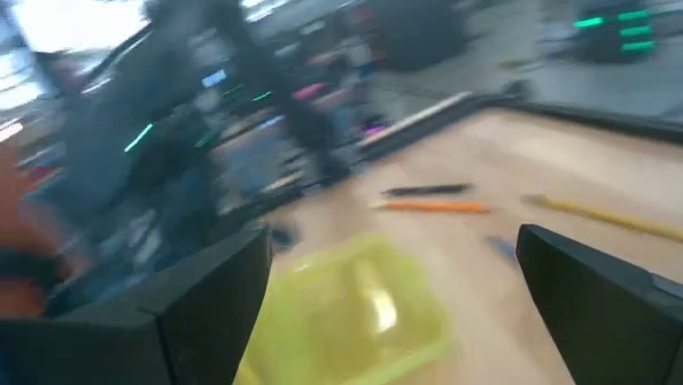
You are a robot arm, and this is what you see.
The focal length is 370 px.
Which side edge of the image does the black pen at pixel (452, 189) manage to be nearer to than the yellow marker at pixel (649, 228), right or left?
left
Which thirds line could the black pen at pixel (452, 189) reach without crossing the centre of the frame: right or left?
right
